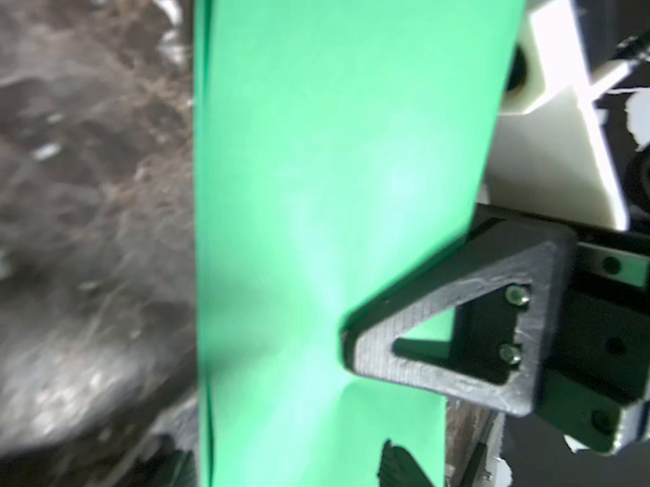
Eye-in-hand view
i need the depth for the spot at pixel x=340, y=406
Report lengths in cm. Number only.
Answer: 12.5
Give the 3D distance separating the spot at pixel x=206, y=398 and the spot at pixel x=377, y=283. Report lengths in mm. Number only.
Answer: 54
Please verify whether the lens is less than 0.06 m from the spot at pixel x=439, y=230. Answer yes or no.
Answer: No
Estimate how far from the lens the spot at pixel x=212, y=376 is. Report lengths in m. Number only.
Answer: 0.092
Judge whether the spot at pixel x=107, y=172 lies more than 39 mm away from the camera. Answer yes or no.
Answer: Yes
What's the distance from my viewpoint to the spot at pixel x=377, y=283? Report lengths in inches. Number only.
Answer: 4.6
